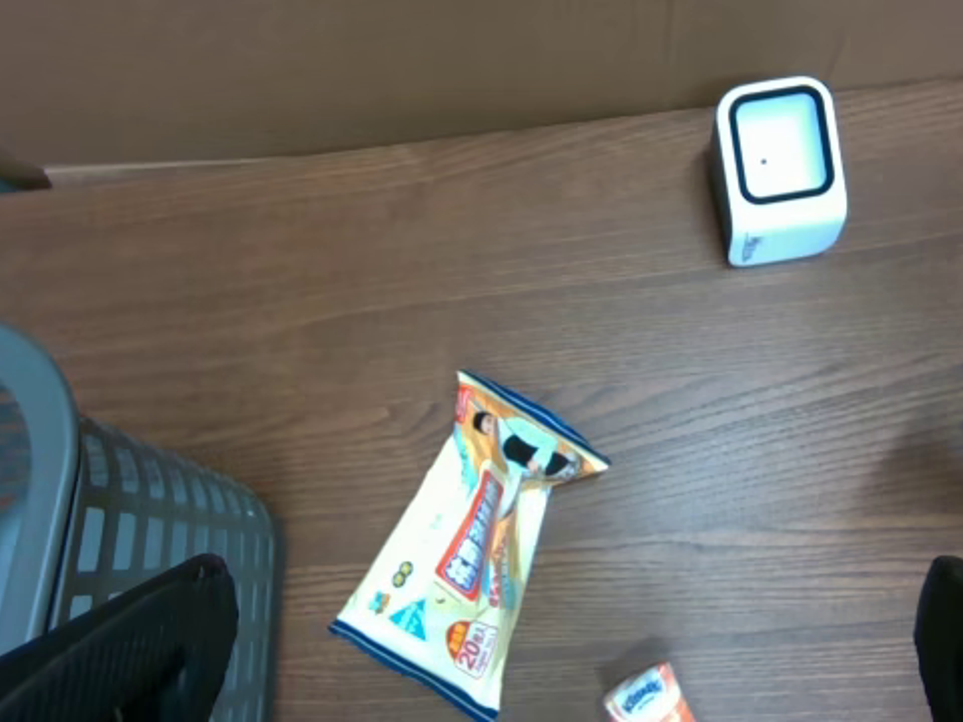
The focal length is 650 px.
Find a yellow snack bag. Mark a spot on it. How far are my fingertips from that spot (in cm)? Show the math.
Where the fingertips would meet: at (557, 593), depth ≈ 9.5 cm
Yellow snack bag: at (434, 602), depth ≈ 46.4 cm
Ahead = object depth − fingertip depth = 46.4 − 9.5 = 36.9 cm
Right of the fingertips ≈ -9.2 cm
Down from the fingertips ≈ 13.8 cm
Total distance = √(ahead² + right² + down²) = √(36.9² + (-9.2)² + 13.8²) = 40.5 cm
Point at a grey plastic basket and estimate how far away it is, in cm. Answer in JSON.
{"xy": [65, 510], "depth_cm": 24.8}
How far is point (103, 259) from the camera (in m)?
0.612
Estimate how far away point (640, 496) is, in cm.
50.7
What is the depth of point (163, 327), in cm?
58.5
